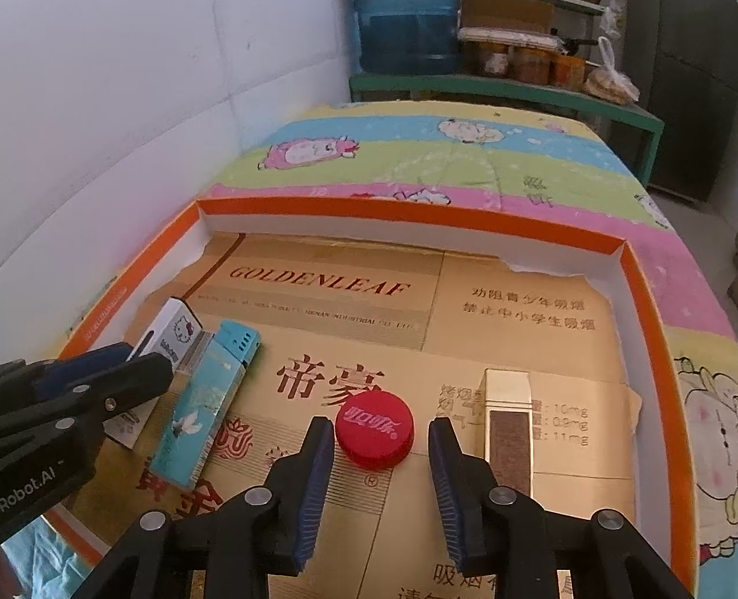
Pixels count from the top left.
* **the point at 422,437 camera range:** 0.133 meters.
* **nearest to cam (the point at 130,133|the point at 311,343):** The point at 311,343.
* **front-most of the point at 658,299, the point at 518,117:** The point at 658,299.
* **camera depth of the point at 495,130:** 0.427 meters.
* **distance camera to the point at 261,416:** 0.146 meters.
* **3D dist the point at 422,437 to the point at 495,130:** 0.435 meters.
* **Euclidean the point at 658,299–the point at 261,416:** 0.250 meters.
